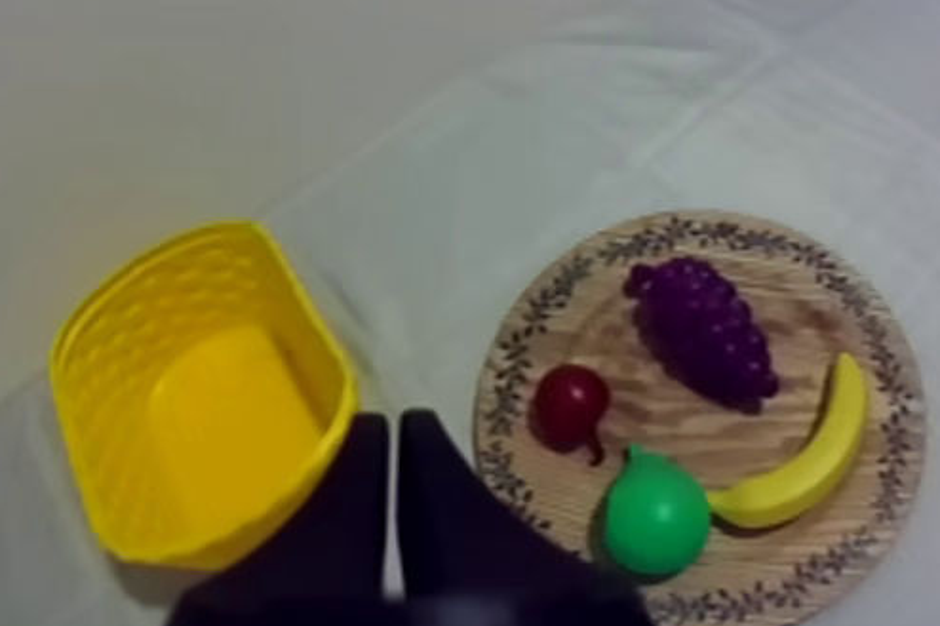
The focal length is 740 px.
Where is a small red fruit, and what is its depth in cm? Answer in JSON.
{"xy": [569, 404], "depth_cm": 45.6}
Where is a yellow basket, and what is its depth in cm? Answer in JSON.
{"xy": [96, 400], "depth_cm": 52.6}
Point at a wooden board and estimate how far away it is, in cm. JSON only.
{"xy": [828, 295], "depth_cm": 47.3}
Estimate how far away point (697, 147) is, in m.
0.596
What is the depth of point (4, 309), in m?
0.594
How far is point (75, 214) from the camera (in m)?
0.584
